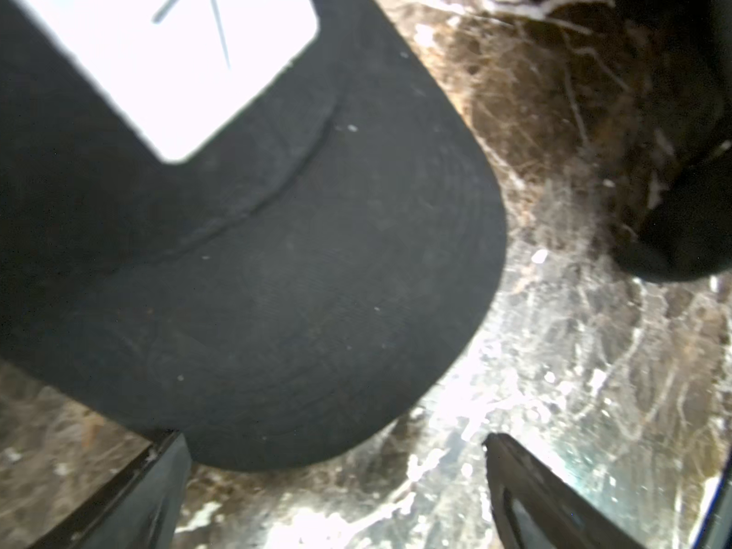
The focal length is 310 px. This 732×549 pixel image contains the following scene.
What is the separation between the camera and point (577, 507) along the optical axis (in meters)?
0.070

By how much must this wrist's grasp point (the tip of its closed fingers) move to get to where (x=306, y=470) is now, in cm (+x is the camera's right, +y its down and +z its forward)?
(-1.1, 1.5, 1.3)

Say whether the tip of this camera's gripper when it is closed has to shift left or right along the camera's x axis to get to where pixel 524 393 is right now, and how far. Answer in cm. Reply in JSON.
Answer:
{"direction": "right", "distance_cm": 7.7}

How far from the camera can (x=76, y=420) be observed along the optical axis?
0.086 meters

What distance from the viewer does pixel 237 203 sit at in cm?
10.6

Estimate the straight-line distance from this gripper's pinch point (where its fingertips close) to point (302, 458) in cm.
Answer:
2.1

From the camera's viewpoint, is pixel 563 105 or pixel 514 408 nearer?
pixel 514 408

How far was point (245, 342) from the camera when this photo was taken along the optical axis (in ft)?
0.342

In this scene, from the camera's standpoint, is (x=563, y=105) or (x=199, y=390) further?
(x=563, y=105)

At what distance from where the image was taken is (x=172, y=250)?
0.098 meters

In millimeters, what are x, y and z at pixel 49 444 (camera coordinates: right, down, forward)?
(-97, 49, 84)

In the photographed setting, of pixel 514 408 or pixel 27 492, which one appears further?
pixel 514 408

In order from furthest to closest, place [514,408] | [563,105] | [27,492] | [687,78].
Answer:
[687,78] → [563,105] → [514,408] → [27,492]

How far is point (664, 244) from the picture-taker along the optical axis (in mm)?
150

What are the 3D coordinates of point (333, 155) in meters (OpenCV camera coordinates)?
(-0.013, -0.043, 0.119)

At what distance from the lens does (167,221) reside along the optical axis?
98 millimetres

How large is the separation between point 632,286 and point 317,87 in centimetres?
17.3

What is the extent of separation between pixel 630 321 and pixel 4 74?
267 mm

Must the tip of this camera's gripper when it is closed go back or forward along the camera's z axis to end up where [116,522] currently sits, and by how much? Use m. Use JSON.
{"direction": "back", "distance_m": 0.035}

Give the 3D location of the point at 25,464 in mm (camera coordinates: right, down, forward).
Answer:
(-102, 53, 81)

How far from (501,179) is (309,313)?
0.102 meters

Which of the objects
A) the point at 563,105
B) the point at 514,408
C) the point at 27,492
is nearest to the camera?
the point at 27,492

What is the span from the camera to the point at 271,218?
4.30 inches

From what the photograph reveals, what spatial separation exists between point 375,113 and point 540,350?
0.119 m

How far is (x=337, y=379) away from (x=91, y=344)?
0.082 m

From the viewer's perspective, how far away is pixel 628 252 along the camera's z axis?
0.535ft

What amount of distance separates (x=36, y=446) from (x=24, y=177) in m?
0.078
